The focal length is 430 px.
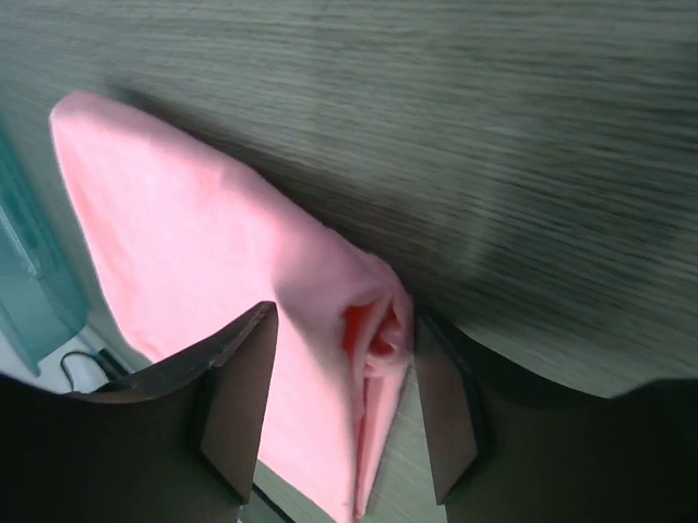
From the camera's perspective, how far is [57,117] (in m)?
0.21

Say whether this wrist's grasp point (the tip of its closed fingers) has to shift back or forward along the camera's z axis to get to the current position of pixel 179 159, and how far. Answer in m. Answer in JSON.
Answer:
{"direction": "forward", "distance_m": 0.021}

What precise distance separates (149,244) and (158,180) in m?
0.05

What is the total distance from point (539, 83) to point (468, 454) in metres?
0.08

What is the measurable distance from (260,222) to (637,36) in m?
0.11

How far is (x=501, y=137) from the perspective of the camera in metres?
0.11

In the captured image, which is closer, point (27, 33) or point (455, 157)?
point (455, 157)

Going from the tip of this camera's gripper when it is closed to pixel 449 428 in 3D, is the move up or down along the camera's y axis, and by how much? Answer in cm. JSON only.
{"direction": "down", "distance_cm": 2.1}

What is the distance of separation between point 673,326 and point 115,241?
10.27 inches

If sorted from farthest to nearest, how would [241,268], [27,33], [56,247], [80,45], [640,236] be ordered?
[56,247], [27,33], [80,45], [241,268], [640,236]

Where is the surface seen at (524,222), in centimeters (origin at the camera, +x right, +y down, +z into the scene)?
(4.6, -1.0, 11.2)

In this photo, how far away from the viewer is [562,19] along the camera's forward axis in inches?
3.44

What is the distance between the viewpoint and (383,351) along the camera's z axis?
14.3cm

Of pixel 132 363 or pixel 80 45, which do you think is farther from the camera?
pixel 132 363

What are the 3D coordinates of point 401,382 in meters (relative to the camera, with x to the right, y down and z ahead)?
(0.020, 0.047, 0.164)

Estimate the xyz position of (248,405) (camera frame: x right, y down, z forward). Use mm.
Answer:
(-27, 38, 111)

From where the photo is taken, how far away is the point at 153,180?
18.5 centimetres

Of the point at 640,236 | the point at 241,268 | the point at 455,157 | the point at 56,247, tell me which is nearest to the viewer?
the point at 640,236

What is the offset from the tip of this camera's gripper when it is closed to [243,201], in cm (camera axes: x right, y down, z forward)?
(-3.5, -3.9, 0.3)

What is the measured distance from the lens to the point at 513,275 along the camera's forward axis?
0.12 metres

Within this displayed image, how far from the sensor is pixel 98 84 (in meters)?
0.24

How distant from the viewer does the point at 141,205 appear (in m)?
0.20

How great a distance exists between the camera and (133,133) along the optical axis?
184 millimetres

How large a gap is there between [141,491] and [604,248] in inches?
4.19

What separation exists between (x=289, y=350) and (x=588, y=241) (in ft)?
0.37

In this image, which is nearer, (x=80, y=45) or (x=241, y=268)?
(x=241, y=268)

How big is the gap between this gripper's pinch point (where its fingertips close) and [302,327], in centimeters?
1.5
